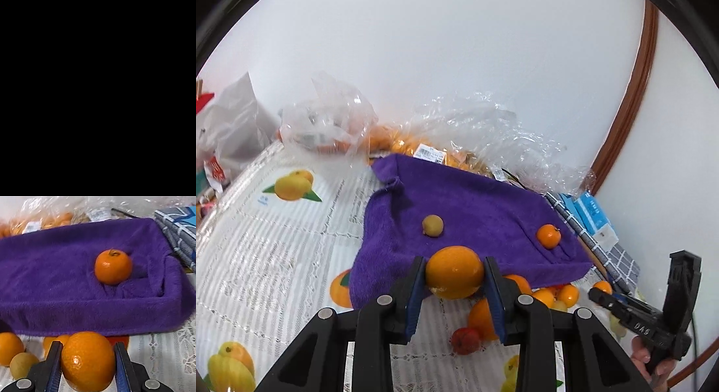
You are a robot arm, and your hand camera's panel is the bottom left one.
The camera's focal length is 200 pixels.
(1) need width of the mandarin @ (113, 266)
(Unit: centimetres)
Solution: approx. 4.3 cm
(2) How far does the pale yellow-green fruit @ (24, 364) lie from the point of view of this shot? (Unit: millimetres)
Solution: approx. 146 mm
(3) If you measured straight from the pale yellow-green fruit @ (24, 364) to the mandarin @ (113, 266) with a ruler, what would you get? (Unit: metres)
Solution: approx. 0.134 m
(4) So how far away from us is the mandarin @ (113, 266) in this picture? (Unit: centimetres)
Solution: approx. 20.8 cm
